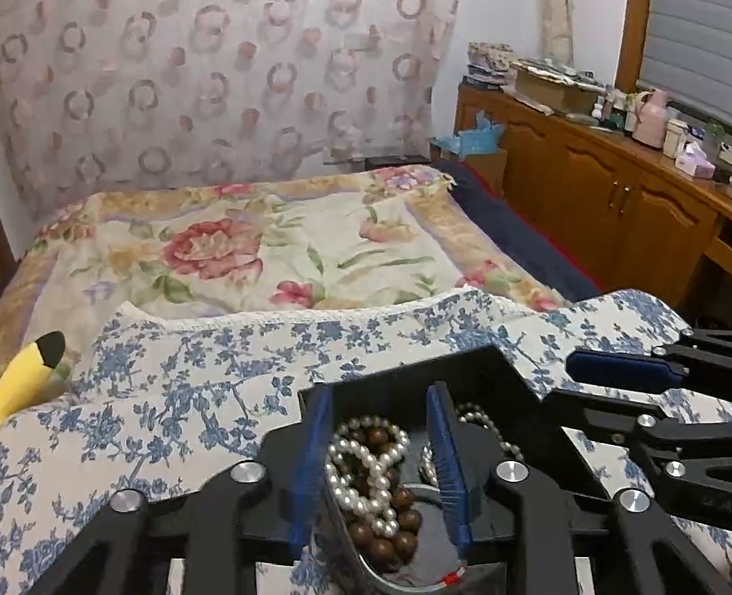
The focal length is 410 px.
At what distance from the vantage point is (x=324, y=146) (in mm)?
1964

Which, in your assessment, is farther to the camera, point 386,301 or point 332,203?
point 332,203

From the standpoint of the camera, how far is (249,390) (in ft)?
0.933

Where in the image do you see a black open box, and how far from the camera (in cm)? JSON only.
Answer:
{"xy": [407, 391], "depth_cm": 24.6}

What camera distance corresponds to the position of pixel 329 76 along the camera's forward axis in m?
1.751

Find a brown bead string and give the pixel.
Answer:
(383, 532)

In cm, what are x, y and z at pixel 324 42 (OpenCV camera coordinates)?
(-20.3, -118.3, 164.3)

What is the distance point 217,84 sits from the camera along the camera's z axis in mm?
1586

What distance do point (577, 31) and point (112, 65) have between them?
2.238 meters

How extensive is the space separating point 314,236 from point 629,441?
37.66 inches

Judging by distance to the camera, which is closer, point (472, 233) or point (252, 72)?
point (472, 233)

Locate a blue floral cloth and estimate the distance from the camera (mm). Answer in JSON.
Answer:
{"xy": [183, 372], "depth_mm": 556}

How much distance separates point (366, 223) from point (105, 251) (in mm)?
700

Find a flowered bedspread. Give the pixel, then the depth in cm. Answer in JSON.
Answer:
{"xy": [250, 252], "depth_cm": 95.3}

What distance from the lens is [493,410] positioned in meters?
0.261

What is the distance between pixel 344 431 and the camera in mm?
241

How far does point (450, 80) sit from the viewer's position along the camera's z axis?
77.63 inches

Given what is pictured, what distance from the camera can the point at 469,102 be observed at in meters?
1.970

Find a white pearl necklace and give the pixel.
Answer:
(363, 472)

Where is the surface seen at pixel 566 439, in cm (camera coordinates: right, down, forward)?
(10.8, 7.8, 19.4)

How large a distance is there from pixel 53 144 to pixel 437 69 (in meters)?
1.950

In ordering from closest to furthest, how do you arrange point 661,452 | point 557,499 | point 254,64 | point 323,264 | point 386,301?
point 557,499
point 661,452
point 386,301
point 323,264
point 254,64
